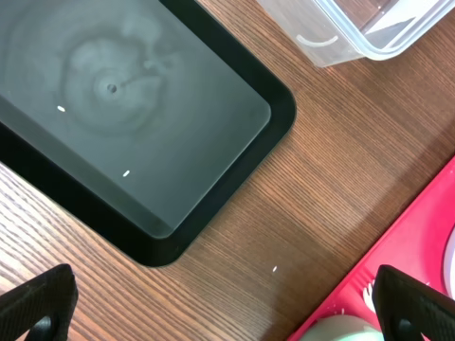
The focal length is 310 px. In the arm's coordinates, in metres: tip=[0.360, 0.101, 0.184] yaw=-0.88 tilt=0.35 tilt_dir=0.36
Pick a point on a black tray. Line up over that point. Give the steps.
Black tray: at (154, 251)
Where the gripper would land: (201, 182)
Gap right in the picture ~ -0.043 m
Gap up in the picture ~ -0.060 m
Picture right, in the arm's axes = (cos(yaw), sin(yaw)) = (cos(-0.88), sin(-0.88)) = (0.637, -0.771)
Picture up, in the arm's axes = (-sin(yaw), cos(yaw)) = (0.771, 0.637)
Move = gap right * picture right + gap up * picture up = -0.043 * (0.637, -0.771) + (-0.060) * (0.771, 0.637) = (-0.074, -0.005) m
New position = tip + move = (0.360, 0.101) + (-0.074, -0.005) = (0.286, 0.096) m
Length of the move = sqrt((-0.074)**2 + (-0.005)**2) = 0.074 m
Lined up before moving (within 0.02 m)? 0.074 >= 0.02, so no
